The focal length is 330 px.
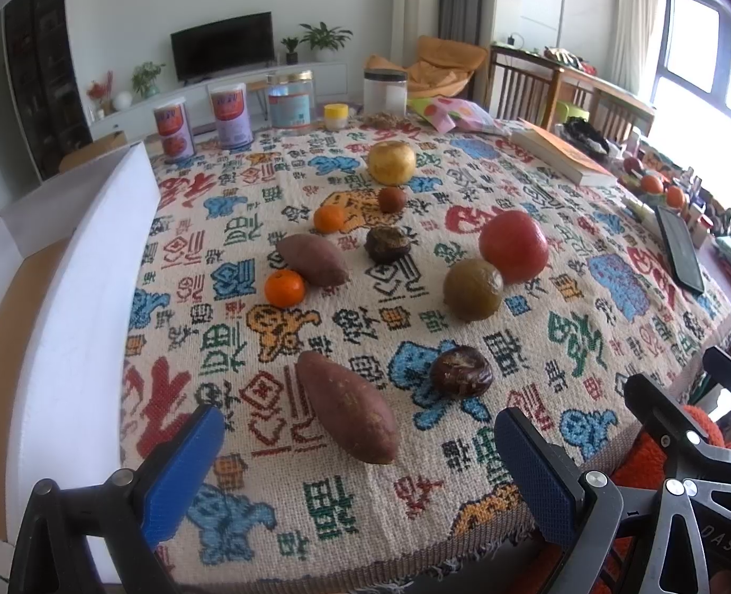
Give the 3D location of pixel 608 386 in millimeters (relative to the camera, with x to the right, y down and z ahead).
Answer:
(210, 73, 216)

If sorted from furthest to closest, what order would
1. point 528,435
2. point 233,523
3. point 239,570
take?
point 233,523
point 239,570
point 528,435

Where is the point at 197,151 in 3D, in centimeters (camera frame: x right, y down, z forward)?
(-32.8, -29.2, 53.7)

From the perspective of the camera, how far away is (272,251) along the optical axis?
0.318m

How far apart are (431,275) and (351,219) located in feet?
0.377

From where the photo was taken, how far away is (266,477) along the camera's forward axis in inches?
6.83

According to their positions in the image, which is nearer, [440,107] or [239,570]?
[239,570]

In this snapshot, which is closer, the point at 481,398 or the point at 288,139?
the point at 481,398

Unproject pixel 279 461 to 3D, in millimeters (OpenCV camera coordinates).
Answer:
(-54, 103, 181)

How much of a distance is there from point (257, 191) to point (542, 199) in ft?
1.337

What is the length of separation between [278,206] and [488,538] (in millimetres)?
389

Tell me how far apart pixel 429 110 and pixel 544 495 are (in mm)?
663

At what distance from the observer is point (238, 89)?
17.77 inches

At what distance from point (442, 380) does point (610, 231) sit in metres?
0.401

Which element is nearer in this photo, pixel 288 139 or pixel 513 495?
pixel 513 495

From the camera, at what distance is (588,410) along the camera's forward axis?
0.665ft

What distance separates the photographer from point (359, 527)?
0.154m

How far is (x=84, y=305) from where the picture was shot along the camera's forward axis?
0.177 meters

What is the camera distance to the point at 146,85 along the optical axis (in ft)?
6.209

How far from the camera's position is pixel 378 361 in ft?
0.768

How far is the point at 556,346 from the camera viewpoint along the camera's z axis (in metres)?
0.244

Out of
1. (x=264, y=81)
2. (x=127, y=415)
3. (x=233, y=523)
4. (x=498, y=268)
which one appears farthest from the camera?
(x=264, y=81)

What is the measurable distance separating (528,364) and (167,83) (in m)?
3.212
